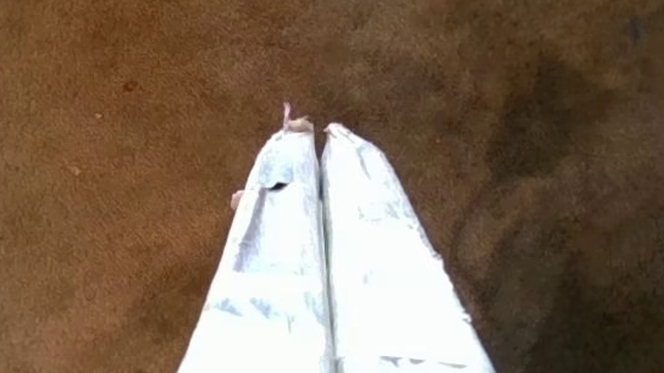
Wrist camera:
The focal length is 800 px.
How far is point (x=23, y=90) from me, looking through this camera?
(A) 1176 millimetres (B) 568 millimetres (C) 2436 millimetres
Answer:
(B) 568 millimetres
Compute the depth of point (x=77, y=48) in camera coordinates.
(A) 1097 millimetres (B) 572 millimetres
Answer:
(B) 572 millimetres
what depth is point (x=654, y=99) at
(A) 127 millimetres (B) 612 millimetres (C) 279 millimetres
Answer:
(B) 612 millimetres
Is it more than 900 millimetres from the camera to point (x=72, y=24)?
(A) No (B) Yes
Answer:
(A) No
From the camera, how far is point (x=518, y=210)?
(A) 602 millimetres (B) 396 millimetres (C) 915 millimetres (D) 1390 millimetres
Answer:
(A) 602 millimetres
At what distance from the camera does point (x=630, y=257) appear?
(A) 374 millimetres (B) 610 millimetres
Answer:
(B) 610 millimetres
Quick one: depth of point (x=313, y=27)?
(A) 1255 millimetres (B) 589 millimetres
Answer:
(B) 589 millimetres
Estimate, in the real 3D scene, the distance from point (x=630, y=257) to point (x=313, y=27).
(A) 424 millimetres (B) 290 millimetres
Answer:
(B) 290 millimetres
